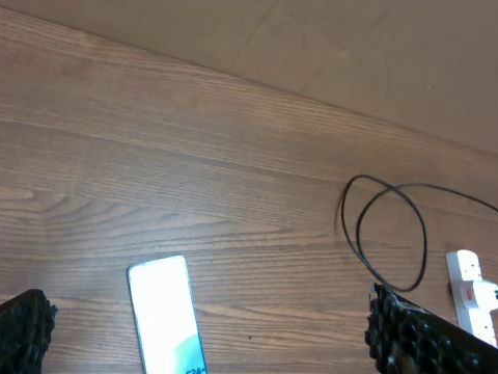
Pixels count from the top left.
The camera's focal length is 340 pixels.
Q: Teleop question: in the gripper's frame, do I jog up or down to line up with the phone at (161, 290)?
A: Down.
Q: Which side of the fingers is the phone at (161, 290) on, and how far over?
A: 6.6 centimetres to the left.
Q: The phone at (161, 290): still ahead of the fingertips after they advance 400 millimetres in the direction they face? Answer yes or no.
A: No.
